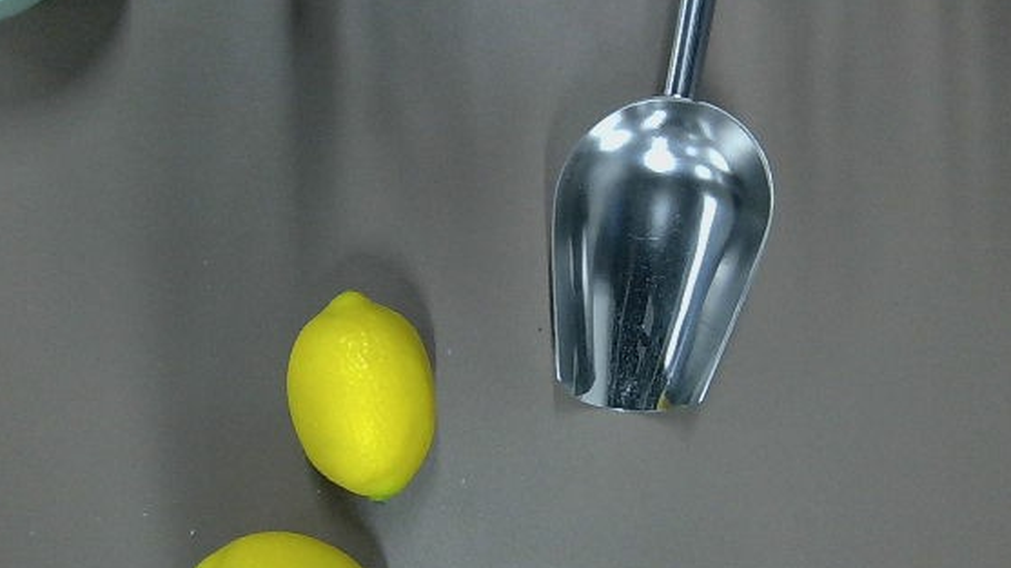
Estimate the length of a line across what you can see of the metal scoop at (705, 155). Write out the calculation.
Actual size ≈ 7.9 cm
Opposite edges: (601, 121), (770, 177)
Size in pixels = sqrt((770 - 601)^2 + (177 - 121)^2) = 178 px
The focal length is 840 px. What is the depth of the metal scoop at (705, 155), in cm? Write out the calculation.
Depth = focal length * actual size / size in pixels = 840 * 7.9 / 178 = 37.3 cm
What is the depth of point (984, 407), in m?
0.416
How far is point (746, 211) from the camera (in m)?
0.376
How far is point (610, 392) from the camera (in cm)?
40.2
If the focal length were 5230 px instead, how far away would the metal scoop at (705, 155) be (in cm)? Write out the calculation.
Depth = focal length * actual size / size in pixels = 5230 * 7.9 / 178 = 232.1 cm
